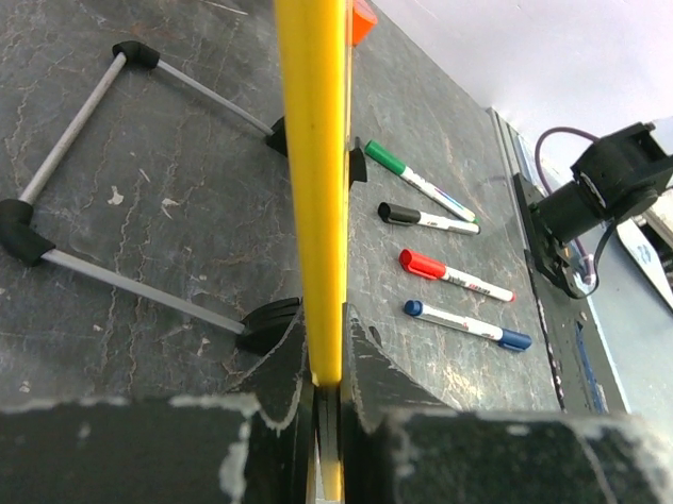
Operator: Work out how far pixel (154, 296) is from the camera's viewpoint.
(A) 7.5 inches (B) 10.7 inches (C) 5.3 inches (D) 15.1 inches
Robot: A
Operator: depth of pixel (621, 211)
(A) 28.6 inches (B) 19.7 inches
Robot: B
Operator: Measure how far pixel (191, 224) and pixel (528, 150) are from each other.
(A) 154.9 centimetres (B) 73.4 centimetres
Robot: B
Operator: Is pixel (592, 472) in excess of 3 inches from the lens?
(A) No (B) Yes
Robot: A
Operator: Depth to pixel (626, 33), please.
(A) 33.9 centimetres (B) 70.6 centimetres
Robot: B
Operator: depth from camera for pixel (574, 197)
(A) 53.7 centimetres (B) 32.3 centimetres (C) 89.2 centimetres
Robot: A
